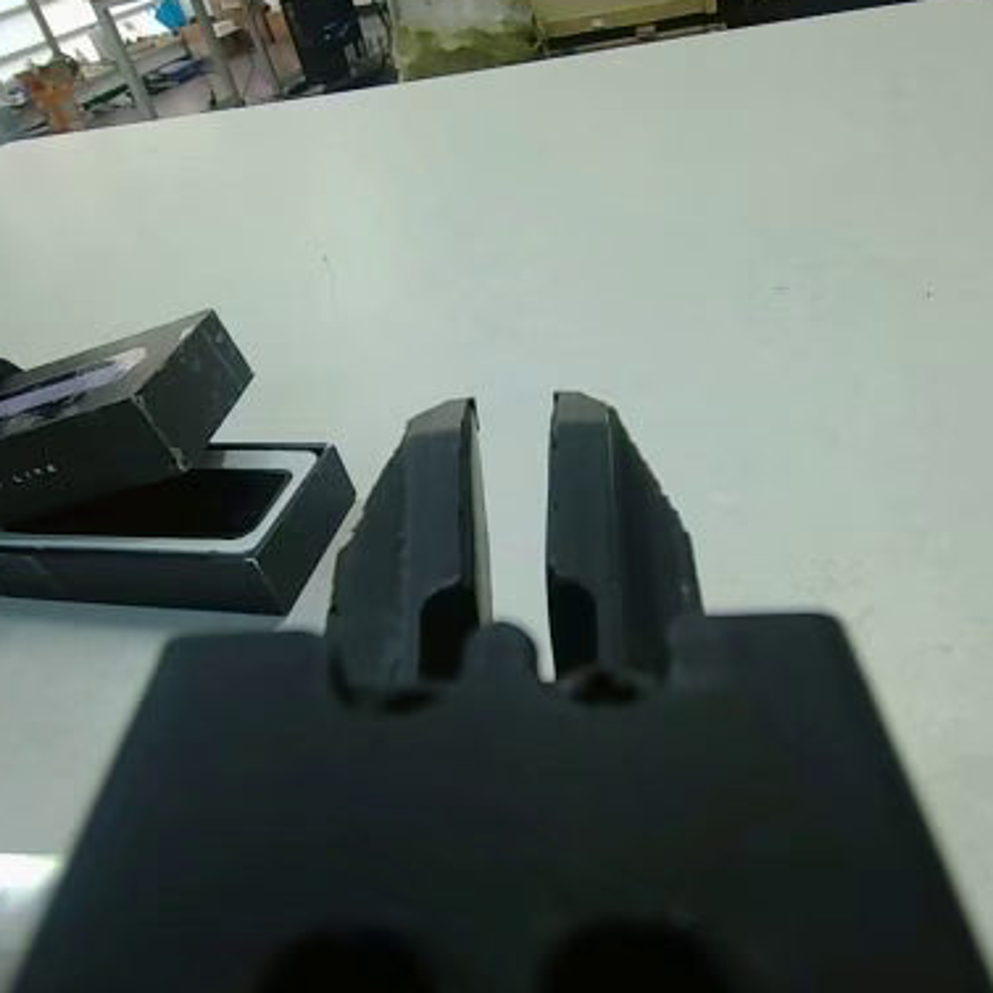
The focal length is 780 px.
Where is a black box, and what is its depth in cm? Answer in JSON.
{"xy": [227, 536], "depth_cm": 20.5}
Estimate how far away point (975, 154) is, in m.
0.347
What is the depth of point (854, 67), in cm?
47.1
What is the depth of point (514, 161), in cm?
47.1
